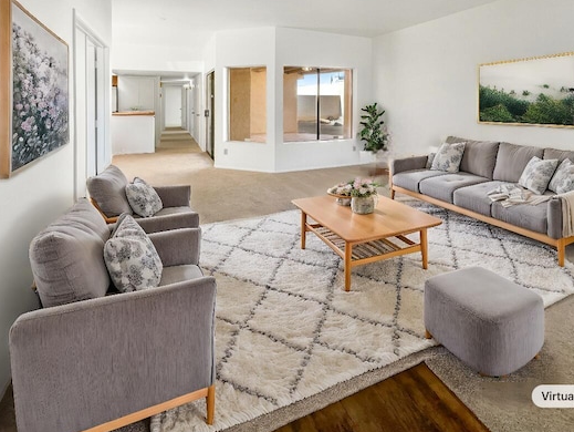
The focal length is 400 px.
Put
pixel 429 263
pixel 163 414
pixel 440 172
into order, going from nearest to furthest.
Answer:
pixel 163 414
pixel 429 263
pixel 440 172

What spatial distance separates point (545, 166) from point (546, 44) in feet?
5.20

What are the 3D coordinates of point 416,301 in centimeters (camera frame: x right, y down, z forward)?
(89, 59, 274)

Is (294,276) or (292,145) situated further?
(292,145)

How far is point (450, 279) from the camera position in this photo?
7.27 feet

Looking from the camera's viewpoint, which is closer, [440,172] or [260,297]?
[260,297]

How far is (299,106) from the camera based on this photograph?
8.12 m

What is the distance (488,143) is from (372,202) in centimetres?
250

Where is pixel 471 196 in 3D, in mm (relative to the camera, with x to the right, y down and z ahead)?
(1942, -205, 4149)

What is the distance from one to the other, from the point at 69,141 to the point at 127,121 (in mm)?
8297

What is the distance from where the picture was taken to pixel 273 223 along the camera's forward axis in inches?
181

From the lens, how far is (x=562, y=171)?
12.6 feet

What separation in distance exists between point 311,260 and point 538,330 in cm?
183

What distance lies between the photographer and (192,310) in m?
1.62

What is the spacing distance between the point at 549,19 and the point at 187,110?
46.9 ft

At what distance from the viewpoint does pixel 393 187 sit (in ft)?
17.7

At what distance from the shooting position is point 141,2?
5.77 metres

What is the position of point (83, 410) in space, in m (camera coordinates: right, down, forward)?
(-0.73, 0.70, 1.51)

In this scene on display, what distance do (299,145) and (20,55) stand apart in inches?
240

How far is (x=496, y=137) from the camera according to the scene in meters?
5.26

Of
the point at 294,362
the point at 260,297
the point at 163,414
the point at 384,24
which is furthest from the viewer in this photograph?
the point at 384,24

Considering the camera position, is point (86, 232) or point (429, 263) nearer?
point (86, 232)

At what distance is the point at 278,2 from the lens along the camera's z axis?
561 centimetres
